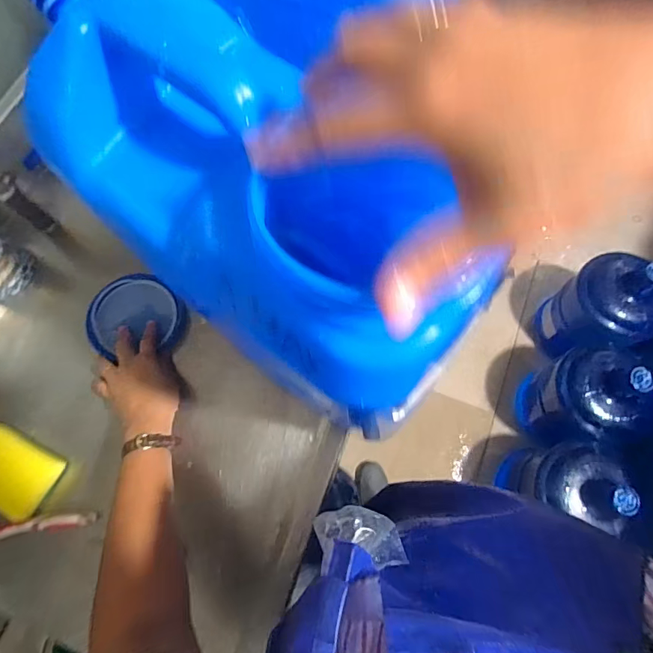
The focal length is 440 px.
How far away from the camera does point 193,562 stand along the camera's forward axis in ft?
1.778

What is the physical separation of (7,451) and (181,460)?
19.9 centimetres

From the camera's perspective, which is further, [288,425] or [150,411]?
[288,425]

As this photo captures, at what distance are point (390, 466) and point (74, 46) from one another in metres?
1.252

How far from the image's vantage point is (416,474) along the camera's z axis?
129.2cm

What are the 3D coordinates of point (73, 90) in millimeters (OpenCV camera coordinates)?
(-149, -141, 265)

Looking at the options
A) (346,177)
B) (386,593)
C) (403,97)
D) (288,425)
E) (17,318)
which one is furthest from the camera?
(17,318)

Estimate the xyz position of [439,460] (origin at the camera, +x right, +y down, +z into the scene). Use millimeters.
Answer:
(340, 400, 1310)

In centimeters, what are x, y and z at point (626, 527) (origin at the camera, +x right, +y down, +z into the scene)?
(63.8, 42.6, 91.2)

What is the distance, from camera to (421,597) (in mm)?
269

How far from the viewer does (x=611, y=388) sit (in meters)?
1.000

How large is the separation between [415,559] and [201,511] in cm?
34.3

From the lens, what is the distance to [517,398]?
133.7 cm

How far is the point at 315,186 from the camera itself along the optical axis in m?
0.174

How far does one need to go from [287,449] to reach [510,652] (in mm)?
392

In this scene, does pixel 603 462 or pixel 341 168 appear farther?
pixel 603 462

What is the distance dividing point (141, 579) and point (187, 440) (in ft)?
0.648

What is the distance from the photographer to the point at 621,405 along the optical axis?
99.2 cm

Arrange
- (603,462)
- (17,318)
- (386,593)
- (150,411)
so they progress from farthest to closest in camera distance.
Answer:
(603,462) → (17,318) → (150,411) → (386,593)

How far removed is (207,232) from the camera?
0.789 feet

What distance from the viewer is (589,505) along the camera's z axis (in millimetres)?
940

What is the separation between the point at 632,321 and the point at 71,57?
4.059 feet
